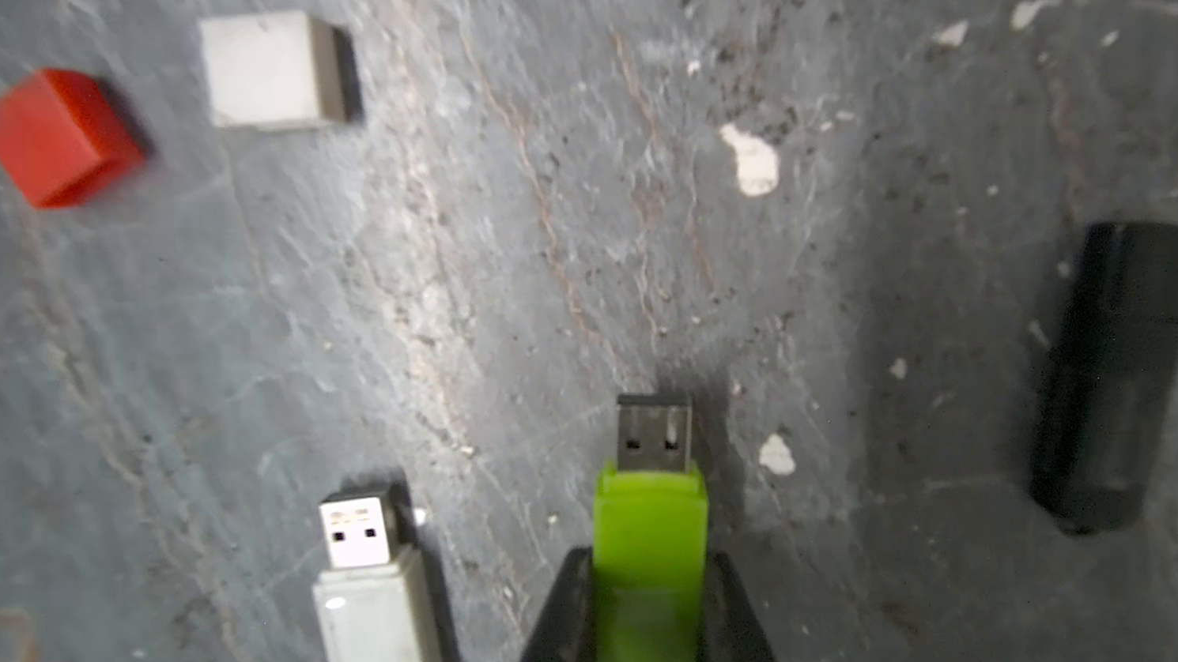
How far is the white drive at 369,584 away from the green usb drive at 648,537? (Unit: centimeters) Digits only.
5.7
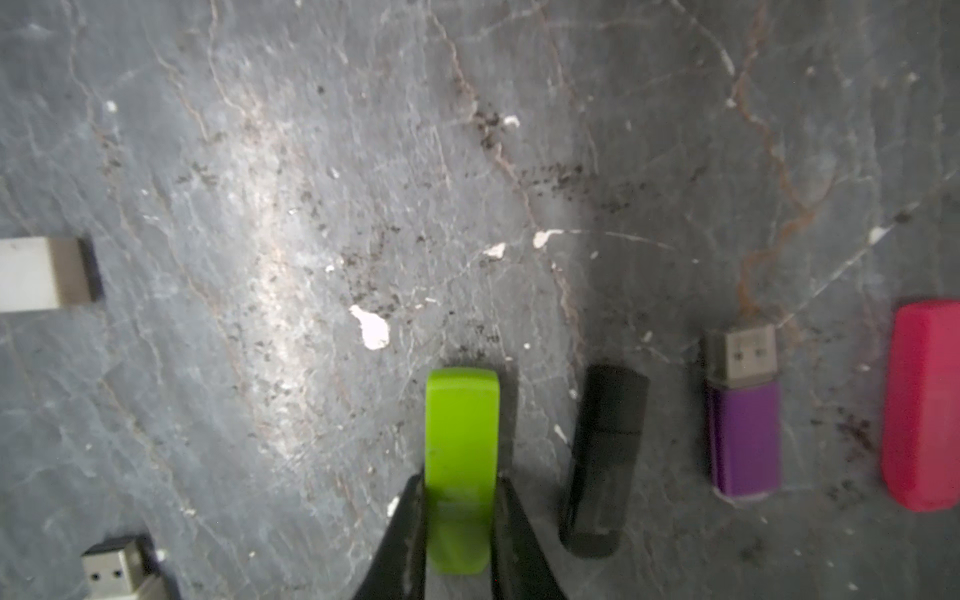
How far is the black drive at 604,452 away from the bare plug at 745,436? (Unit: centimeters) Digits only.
4.0
